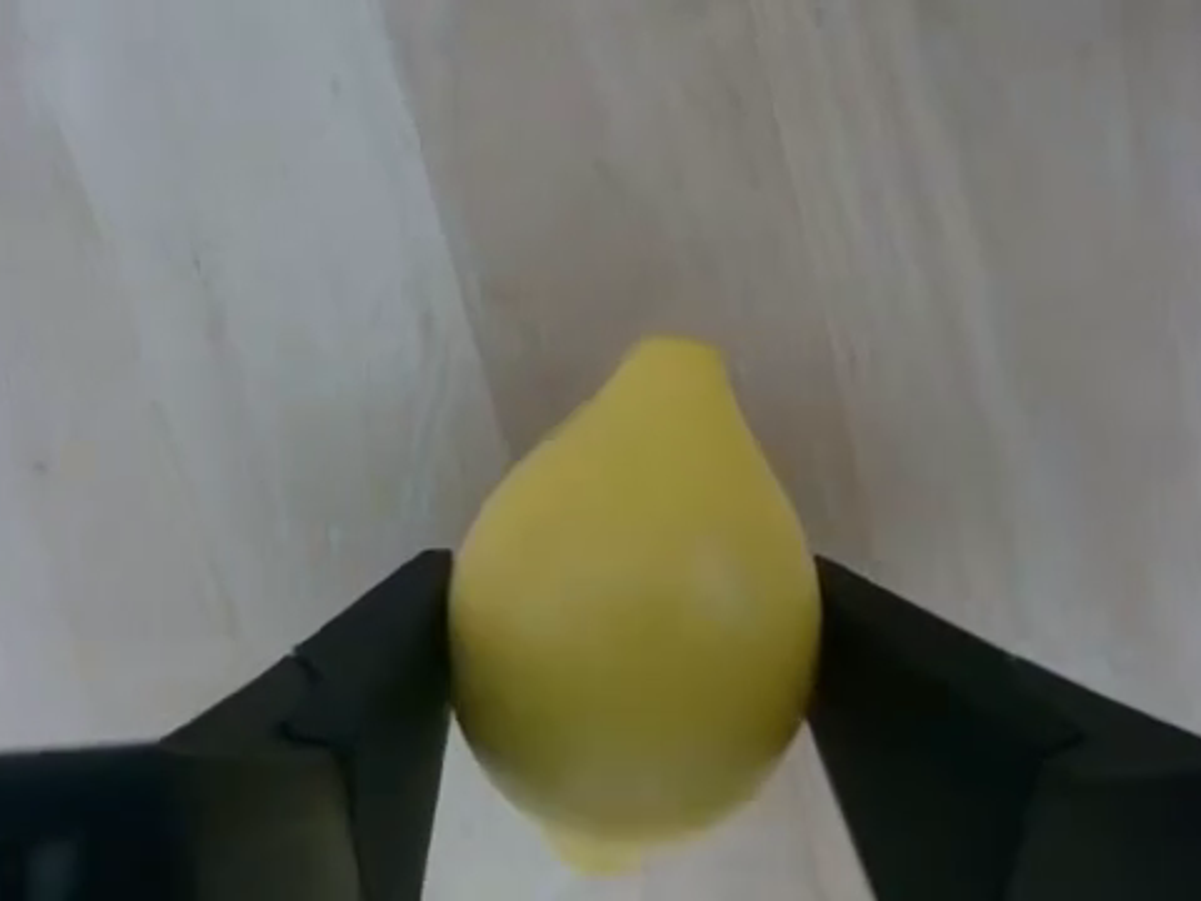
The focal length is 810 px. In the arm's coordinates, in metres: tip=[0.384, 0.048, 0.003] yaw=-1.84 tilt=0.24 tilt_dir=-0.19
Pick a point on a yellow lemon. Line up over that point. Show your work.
Yellow lemon: pixel (634, 589)
Spot straight below the gripper: (641, 600)
Offset right in the picture ≈ -0.003 m
Offset up in the picture ≈ 0.010 m
Picture right, in the arm's axes = (cos(yaw), sin(yaw)) = (cos(-1.84), sin(-1.84)) = (-0.266, -0.964)
Picture up, in the arm's axes = (-sin(yaw), cos(yaw)) = (0.964, -0.266)
Move = offset right · picture right + offset up · picture up = -0.003 · (-0.266, -0.964) + 0.010 · (0.964, -0.266) = (0.010, 0.000) m
Target = tip + move = (0.384, 0.048) + (0.010, 0.000) = (0.394, 0.048) m
Length of the move = √(0.010² + 0.000²) = 0.010 m
Lined up before moving (within 0.02 m)? 0.010 < 0.02, so yes
